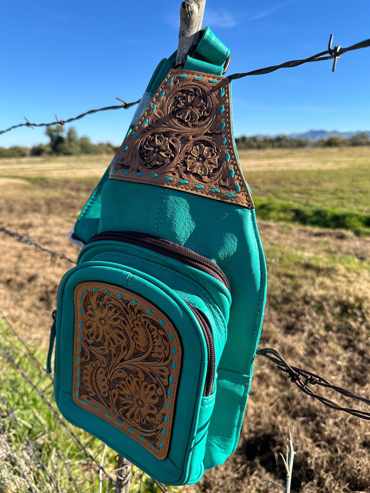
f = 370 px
<question>Which is more close to camera, the tooled leather panel at pixel (126, 363) or the zipper pull at pixel (51, 342)?
(A) the tooled leather panel (B) the zipper pull</question>
<answer>A</answer>
<question>Work out how far the turquoise leather sling bag at pixel (165, 283) is from the camera's viewpoint.
(A) 719mm (B) 433mm (C) 261mm</question>
<answer>C</answer>
<question>what is distance of pixel (243, 235) to the camera
(A) 266mm (B) 158mm</question>
<answer>A</answer>
<question>So how far away from us is pixel (172, 387) in this picture?
(A) 256mm (B) 560mm</question>
<answer>A</answer>
